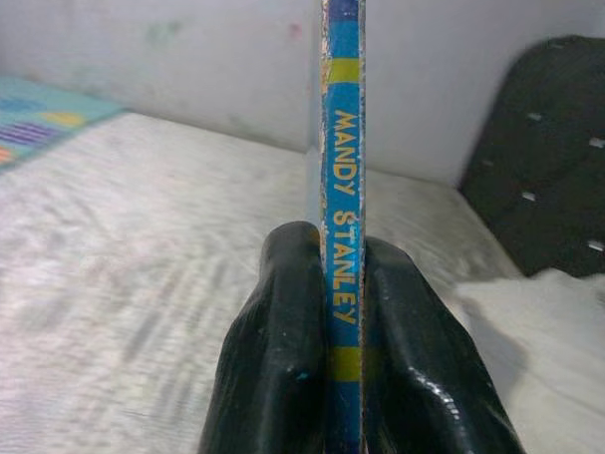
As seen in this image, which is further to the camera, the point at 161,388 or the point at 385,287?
the point at 161,388

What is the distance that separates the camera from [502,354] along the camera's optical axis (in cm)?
57.5

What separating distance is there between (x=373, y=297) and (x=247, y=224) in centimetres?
85.8

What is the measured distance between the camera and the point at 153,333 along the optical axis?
58.9 cm

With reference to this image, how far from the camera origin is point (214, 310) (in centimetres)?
65.7

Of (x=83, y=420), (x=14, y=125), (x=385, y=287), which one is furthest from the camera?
(x=14, y=125)

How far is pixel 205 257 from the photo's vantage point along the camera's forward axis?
2.537ft

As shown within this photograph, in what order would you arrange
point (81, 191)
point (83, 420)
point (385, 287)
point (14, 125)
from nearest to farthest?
1. point (385, 287)
2. point (83, 420)
3. point (81, 191)
4. point (14, 125)

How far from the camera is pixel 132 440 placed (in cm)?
45.4

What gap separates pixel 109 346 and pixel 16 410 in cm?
12.0

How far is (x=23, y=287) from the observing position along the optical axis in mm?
611

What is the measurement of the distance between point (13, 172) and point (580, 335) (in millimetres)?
1104

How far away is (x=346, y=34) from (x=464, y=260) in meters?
1.007

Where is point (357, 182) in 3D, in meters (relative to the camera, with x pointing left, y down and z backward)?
(-0.010, -0.009, -0.077)

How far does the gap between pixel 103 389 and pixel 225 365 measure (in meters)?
0.523

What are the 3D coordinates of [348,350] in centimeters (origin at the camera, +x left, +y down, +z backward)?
(-0.8, 2.2, -7.2)

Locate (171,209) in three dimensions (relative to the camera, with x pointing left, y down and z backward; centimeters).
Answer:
(28.9, -4.0, -90.1)

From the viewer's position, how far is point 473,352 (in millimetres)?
63

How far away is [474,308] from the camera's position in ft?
2.214

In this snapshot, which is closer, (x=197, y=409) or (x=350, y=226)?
(x=350, y=226)

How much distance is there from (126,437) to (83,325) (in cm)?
19.0

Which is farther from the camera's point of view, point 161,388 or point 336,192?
point 161,388

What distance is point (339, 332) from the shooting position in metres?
0.072
